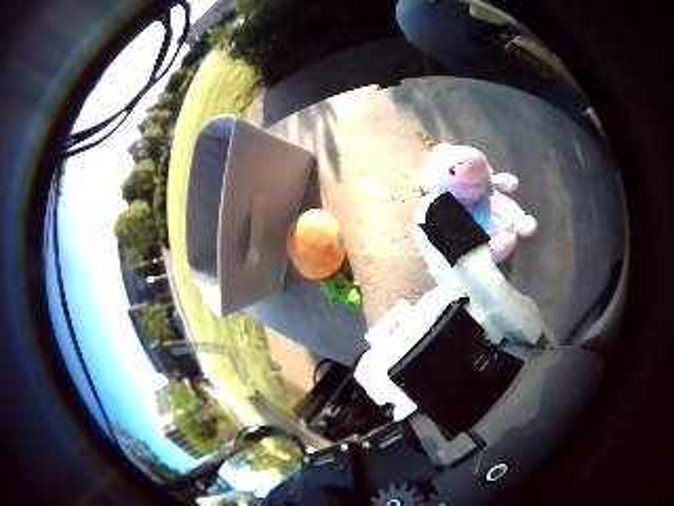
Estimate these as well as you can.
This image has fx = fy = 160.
Say which is more distant from the camera: the spot at pixel x=327, y=171 or the spot at pixel x=316, y=393.
=> It's the spot at pixel x=316, y=393.
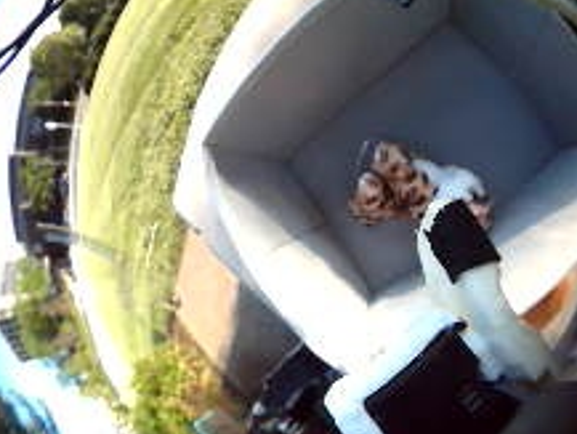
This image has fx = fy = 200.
Say which is more distant from the camera: the spot at pixel x=240, y=118 or the spot at pixel x=296, y=145.
=> It's the spot at pixel x=296, y=145.
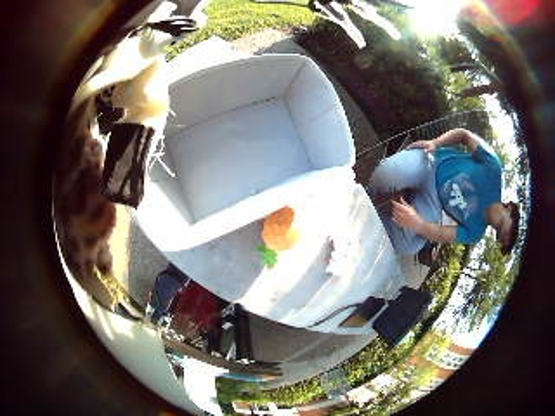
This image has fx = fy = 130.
Say which is more distant from the camera: the spot at pixel x=399, y=215 or the spot at pixel x=212, y=212.
=> It's the spot at pixel x=399, y=215.
